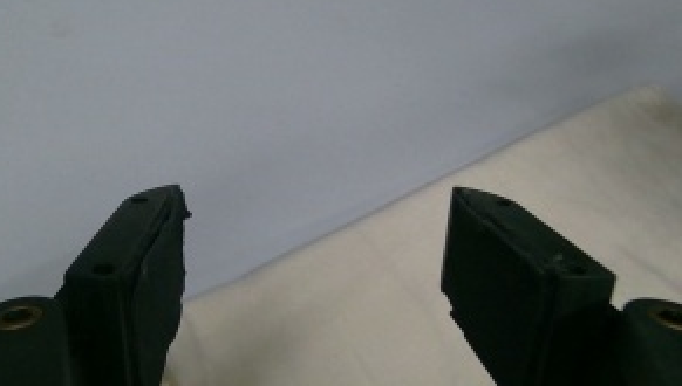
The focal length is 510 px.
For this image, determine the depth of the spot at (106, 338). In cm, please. 6.5 centimeters.
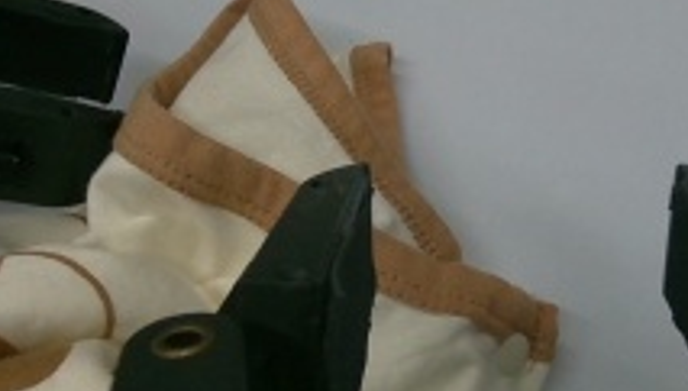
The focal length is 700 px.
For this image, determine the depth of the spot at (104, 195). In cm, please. 14.0 centimeters.
